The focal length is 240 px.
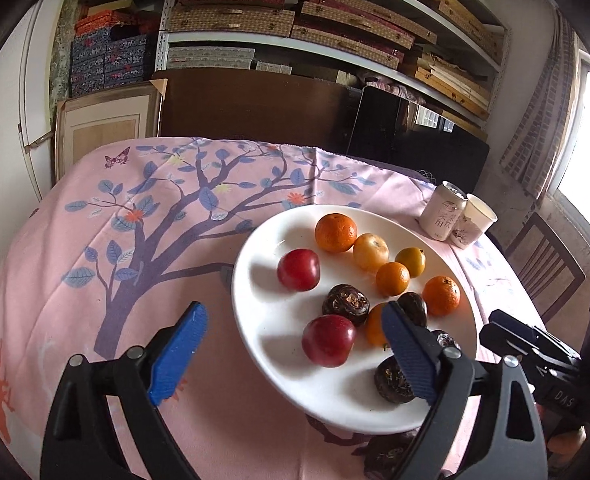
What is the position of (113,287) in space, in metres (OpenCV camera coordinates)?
(-0.173, 0.046, 0.172)

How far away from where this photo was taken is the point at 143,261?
204 millimetres

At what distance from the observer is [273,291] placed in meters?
0.21

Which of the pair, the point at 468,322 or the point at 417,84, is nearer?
the point at 468,322

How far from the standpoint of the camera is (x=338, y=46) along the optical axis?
770 mm

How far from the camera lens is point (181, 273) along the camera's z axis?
20.6 cm

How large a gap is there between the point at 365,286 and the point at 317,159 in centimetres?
30.3

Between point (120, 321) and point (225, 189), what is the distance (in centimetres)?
23.3

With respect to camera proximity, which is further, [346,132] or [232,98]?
[346,132]

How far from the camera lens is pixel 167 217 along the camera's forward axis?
257mm

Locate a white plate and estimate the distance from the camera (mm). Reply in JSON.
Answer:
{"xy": [266, 326], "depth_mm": 179}

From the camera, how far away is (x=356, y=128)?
0.95 metres

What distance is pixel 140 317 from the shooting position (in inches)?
6.42

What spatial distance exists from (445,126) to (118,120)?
1605 mm

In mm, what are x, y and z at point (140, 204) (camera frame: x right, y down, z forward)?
(-208, -48, 264)

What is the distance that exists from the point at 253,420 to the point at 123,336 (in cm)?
12.5

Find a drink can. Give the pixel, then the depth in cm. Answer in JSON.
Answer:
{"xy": [443, 211], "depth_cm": 32.5}

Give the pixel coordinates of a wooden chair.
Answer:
(544, 265)

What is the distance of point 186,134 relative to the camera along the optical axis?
0.90m

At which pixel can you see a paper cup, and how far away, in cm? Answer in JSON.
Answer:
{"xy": [474, 221], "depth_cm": 31.4}

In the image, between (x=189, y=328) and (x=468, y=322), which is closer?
(x=189, y=328)
